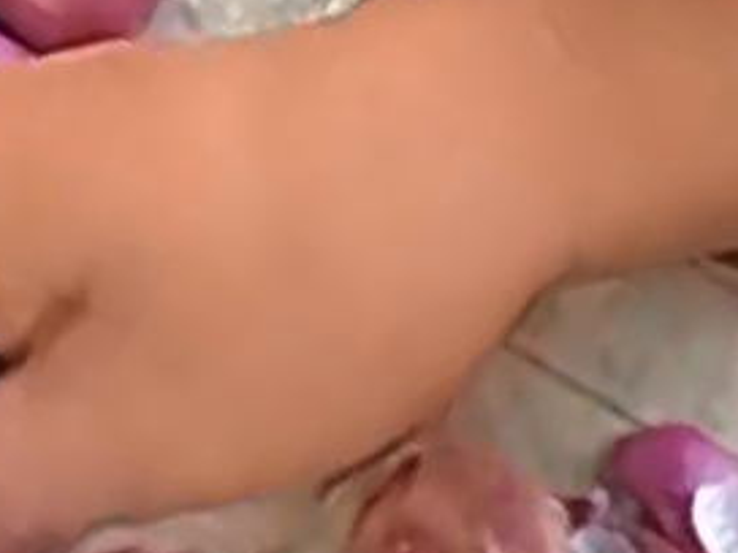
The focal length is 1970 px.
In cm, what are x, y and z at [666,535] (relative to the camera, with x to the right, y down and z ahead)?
(11.4, 10.0, 75.4)

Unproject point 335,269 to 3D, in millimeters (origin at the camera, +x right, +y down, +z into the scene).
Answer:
(-4, -1, 234)

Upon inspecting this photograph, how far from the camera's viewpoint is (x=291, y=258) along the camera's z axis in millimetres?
233

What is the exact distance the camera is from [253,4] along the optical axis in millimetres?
810

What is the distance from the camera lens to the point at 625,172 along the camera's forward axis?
23.8 centimetres

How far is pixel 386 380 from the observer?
0.237 metres

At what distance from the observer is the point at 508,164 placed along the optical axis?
236mm

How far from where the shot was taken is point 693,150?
240 millimetres

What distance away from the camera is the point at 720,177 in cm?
24.2

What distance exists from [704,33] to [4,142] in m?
0.085

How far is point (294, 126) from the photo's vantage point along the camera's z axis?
23.6 cm

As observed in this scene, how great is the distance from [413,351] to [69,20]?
1.781 feet

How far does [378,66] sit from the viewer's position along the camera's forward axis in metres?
0.241

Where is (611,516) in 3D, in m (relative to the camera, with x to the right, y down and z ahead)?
(0.094, 0.093, 0.756)
